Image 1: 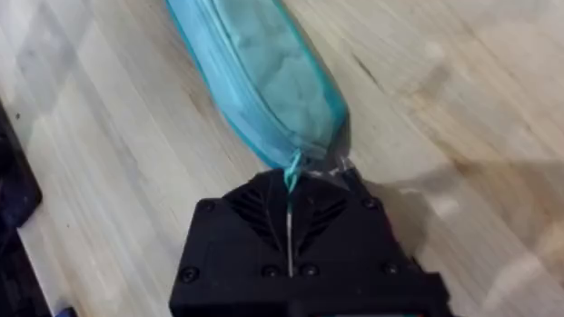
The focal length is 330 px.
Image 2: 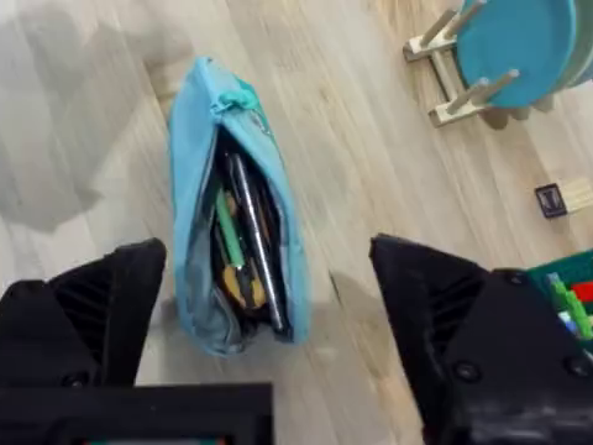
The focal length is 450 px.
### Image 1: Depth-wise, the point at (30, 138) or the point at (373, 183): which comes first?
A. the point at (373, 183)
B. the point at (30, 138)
A

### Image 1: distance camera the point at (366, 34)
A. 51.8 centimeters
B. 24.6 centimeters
B

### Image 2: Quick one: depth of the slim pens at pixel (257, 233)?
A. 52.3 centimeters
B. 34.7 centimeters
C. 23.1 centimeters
B

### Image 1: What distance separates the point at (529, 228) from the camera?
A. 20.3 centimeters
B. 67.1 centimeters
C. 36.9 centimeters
A

